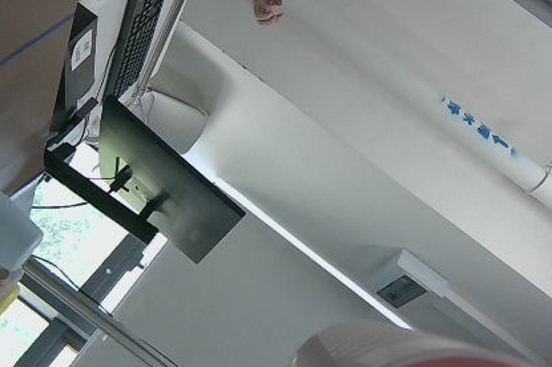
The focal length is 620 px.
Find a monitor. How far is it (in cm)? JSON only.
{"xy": [157, 184], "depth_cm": 119.5}
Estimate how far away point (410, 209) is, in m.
2.486
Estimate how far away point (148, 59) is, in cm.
163.4
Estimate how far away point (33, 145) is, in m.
1.010
